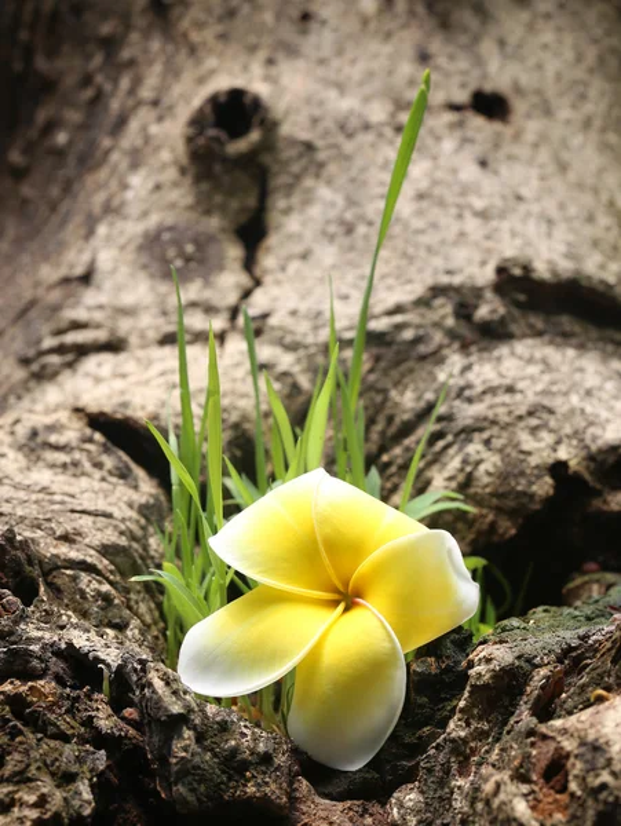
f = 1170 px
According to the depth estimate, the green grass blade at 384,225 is 12.5 inches from the camera.
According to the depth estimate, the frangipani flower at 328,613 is 10.9 inches from the camera.
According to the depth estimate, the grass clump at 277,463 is 13.1 inches from the camera.
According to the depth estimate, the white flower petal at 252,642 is 10.6 inches from the camera.
